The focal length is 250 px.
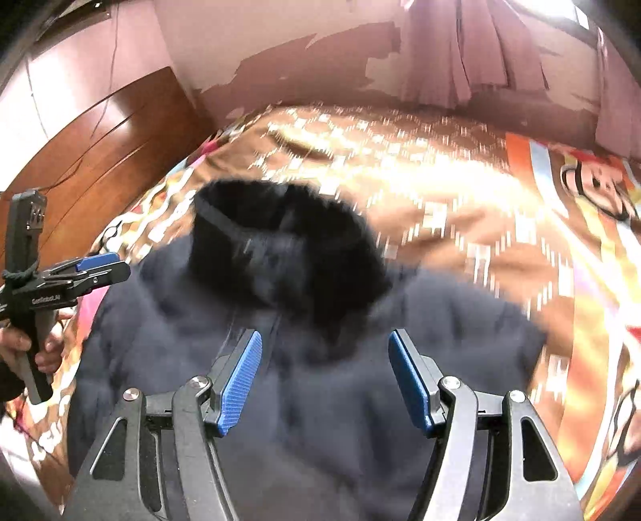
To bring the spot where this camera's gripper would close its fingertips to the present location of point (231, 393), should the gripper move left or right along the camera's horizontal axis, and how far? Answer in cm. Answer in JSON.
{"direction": "left", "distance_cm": 3.2}

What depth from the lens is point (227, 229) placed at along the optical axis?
0.230 meters

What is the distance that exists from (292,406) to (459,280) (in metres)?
0.172

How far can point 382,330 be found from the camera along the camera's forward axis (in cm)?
19.0

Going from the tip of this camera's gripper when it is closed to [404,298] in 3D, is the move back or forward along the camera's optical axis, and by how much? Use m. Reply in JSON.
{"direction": "forward", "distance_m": 0.068}

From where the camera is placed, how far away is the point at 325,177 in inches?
15.33

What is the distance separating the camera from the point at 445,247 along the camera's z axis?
24.3 cm

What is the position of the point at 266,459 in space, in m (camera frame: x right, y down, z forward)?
(-0.039, 0.132, 0.131)

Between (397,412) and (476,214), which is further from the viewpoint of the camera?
(476,214)

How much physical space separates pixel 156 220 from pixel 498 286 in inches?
29.01

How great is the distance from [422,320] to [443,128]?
582mm

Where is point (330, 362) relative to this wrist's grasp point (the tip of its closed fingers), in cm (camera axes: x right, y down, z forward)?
(0.6, 3.7, 5.9)

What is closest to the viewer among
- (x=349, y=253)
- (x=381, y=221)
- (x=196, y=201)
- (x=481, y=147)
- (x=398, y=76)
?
(x=349, y=253)

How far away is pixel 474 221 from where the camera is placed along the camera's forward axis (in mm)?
235

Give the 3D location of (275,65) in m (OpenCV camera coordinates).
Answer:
(-0.186, -0.820, 0.717)

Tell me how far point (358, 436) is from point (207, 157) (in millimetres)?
797

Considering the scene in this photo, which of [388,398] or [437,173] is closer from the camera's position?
[388,398]

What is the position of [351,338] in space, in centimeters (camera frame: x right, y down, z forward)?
(2.5, 5.8, 20.4)

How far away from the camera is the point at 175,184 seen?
61.7cm

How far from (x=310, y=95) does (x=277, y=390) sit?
100.2 centimetres

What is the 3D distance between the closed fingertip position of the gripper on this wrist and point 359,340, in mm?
76

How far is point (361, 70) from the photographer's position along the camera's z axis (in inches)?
25.46

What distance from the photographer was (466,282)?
0.188 metres

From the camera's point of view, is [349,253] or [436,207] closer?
[349,253]

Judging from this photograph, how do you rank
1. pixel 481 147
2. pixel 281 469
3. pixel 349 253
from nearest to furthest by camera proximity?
pixel 281 469
pixel 349 253
pixel 481 147

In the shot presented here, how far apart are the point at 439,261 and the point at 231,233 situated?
215mm

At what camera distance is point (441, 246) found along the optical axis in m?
0.245
